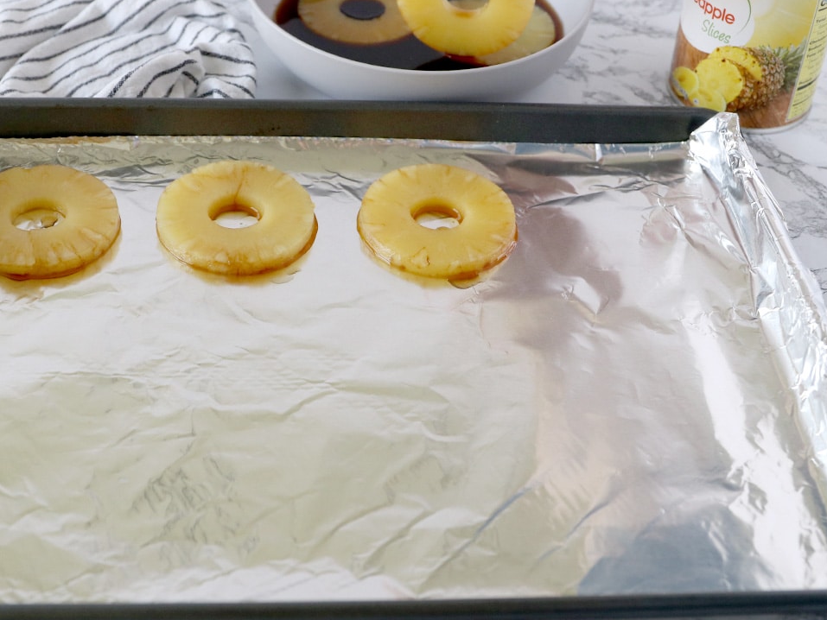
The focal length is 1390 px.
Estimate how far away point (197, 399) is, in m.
0.704
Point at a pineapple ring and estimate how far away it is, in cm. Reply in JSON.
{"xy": [236, 196], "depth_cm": 78.5}
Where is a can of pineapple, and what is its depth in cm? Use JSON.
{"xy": [750, 47], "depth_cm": 79.7}
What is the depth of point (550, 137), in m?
0.821
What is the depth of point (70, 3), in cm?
89.7
